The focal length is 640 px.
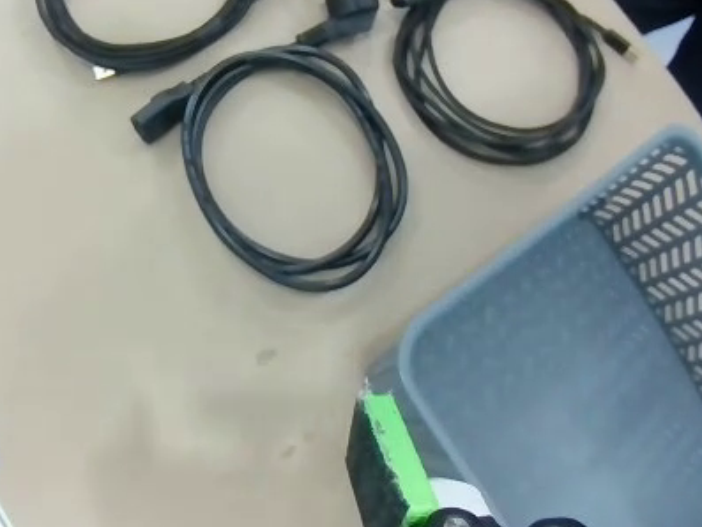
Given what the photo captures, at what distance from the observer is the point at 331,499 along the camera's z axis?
36.9 cm

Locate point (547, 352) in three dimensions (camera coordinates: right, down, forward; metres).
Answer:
(0.130, 0.059, 0.410)

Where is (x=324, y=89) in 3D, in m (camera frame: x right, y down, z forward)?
(-0.017, -0.119, 0.429)

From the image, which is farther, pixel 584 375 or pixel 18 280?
pixel 584 375

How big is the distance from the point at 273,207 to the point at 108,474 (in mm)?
194

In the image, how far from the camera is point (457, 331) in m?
0.402

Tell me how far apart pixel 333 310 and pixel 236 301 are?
6.0 cm

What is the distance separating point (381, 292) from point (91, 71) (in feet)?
0.808

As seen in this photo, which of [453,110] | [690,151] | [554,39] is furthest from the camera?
[554,39]

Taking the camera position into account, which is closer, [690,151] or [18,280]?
[690,151]

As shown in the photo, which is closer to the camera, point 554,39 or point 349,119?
point 349,119

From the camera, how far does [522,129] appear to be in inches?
17.18

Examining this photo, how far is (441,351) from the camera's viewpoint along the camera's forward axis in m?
0.398

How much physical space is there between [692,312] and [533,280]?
0.379ft

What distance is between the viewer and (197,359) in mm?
373

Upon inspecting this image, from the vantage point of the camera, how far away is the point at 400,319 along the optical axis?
0.402 m

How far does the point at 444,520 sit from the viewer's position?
0.313 feet

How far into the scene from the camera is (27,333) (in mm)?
358

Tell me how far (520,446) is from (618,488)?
0.275 feet

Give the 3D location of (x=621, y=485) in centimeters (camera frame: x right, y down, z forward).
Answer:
(18.8, 15.2, 39.9)

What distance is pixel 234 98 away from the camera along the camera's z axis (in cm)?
41.6

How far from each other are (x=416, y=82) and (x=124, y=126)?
0.202 m

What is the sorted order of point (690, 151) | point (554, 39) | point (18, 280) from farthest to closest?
1. point (554, 39)
2. point (18, 280)
3. point (690, 151)
